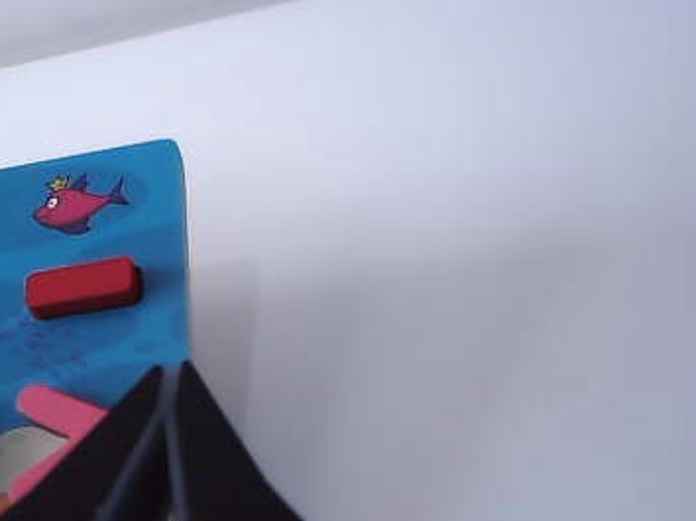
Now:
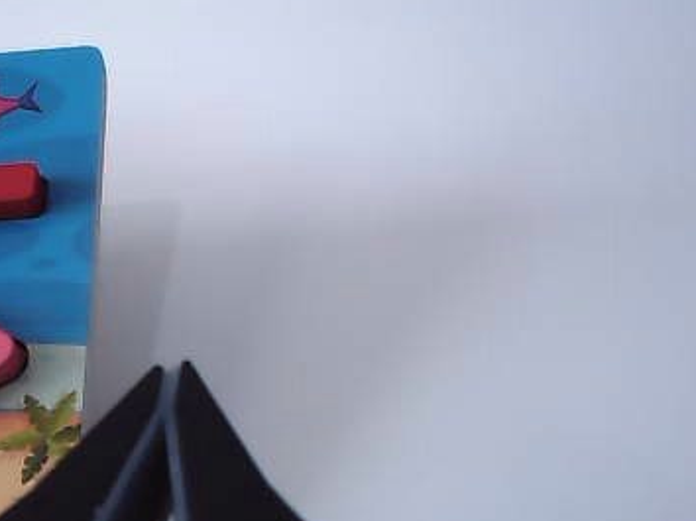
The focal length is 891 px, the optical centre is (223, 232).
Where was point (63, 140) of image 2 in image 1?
[152, 230]
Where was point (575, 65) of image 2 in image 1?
[629, 90]
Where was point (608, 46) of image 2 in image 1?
[661, 66]
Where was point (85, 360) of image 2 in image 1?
hidden
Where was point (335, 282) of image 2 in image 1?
[411, 329]
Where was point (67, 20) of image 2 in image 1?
[138, 84]
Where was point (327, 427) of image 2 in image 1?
[415, 472]
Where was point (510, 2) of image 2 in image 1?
[561, 29]
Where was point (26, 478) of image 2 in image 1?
out of view
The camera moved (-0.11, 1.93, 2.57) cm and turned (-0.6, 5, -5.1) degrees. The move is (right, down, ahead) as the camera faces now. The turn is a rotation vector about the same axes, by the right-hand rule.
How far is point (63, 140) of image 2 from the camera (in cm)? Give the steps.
In image 1: (152, 230)
Lens distortion: small
Without the rotation = (152, 230) rotated by (0.6, -5, 5.1) degrees = (74, 211)
Parallax in y = 211 − 140 = 71 px
Pixels from centre = 211 − 232 = -21 px
Depth = (focal length × move down − pixels from centre × move ahead) / parallax = (891 × 1.93 − (-21) × 2.57) / 71 = (1719.63 − (-53.97)) / 71 = 1773.6 / 71 = 25.0 cm
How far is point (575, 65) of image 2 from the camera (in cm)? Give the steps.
In image 1: (629, 90)
Lens distortion: small
Without the rotation = (629, 90) rotated by (0.6, -5, 5.1) degrees = (550, 118)
Parallax in y = 118 − 65 = 53 px
Pixels from centre = 118 − 232 = -114 px
Depth = (focal length × move down − pixels from centre × move ahead) / parallax = (891 × 1.93 − (-114) × 2.57) / 53 = (1719.63 − (-292.98)) / 53 = 2012.61 / 53 = 38.0 cm
